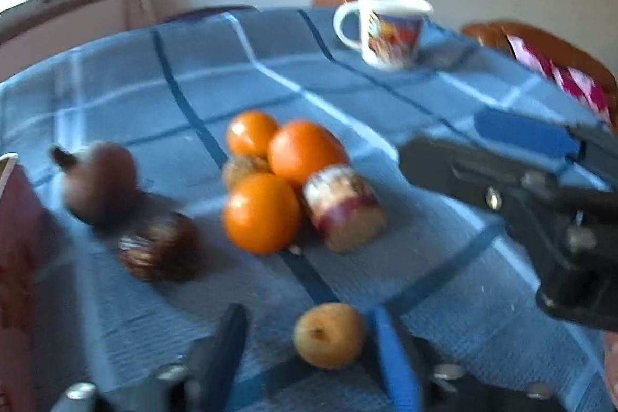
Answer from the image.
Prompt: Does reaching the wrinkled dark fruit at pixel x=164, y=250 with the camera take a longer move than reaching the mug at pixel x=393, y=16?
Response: no

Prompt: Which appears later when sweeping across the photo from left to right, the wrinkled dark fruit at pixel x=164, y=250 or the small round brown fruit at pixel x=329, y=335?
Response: the small round brown fruit

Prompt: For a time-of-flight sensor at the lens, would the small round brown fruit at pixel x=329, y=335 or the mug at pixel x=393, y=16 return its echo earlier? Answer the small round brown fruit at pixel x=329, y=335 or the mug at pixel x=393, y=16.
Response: the small round brown fruit

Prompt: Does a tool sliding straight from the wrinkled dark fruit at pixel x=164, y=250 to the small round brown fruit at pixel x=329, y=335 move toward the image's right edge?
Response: yes

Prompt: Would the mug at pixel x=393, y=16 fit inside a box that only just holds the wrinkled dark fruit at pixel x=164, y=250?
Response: no

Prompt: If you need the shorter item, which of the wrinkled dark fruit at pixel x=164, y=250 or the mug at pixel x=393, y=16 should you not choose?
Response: the mug

